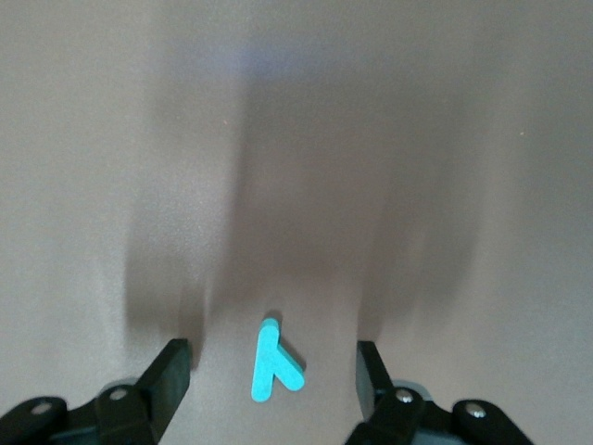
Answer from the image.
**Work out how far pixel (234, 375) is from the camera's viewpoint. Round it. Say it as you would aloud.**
Sixteen centimetres.

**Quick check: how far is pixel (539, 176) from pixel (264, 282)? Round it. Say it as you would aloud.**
Thirteen centimetres.

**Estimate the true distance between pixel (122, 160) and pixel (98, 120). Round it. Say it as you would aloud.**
Two centimetres.

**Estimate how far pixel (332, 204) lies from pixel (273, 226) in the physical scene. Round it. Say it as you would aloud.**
Three centimetres.

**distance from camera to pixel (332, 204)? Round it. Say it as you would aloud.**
Fifteen centimetres.

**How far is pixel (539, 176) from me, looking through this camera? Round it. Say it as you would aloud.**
Sixteen centimetres.

